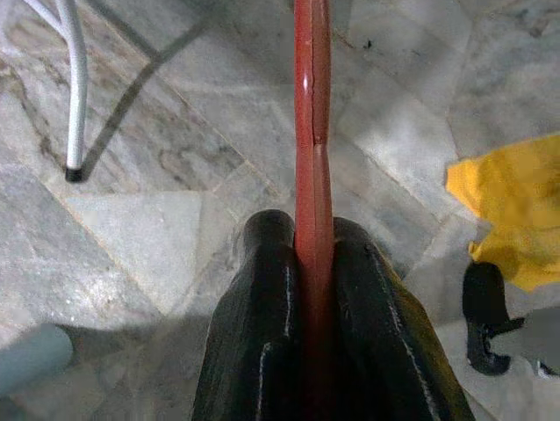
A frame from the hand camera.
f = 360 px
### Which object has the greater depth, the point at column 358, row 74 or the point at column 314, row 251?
point at column 358, row 74

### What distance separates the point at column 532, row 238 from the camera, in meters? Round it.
0.65

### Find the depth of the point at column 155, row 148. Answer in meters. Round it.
0.68

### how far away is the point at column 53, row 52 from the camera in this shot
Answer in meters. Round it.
0.71

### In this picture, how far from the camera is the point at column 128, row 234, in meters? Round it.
0.66

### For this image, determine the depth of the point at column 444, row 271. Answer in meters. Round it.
0.65

